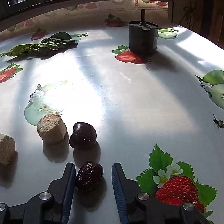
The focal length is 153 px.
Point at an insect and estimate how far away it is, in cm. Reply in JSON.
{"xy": [221, 124], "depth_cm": 13.8}
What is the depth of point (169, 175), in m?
0.12
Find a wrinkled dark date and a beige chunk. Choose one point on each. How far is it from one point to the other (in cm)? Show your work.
Wrinkled dark date: at (88, 176), depth ≈ 11.6 cm
Beige chunk: at (52, 128), depth ≈ 14.0 cm
Offset across the image ≈ 5.1 cm
Depth offset = 14.0 - 11.6 = 2.4 cm
Distance = sqrt(offset across the image^2 + depth offset^2) = sqrt(5.1^2 + 2.4^2) = 5.6 cm
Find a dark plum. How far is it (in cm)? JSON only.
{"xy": [82, 135], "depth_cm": 13.5}
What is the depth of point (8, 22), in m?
0.88
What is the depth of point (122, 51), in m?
0.27
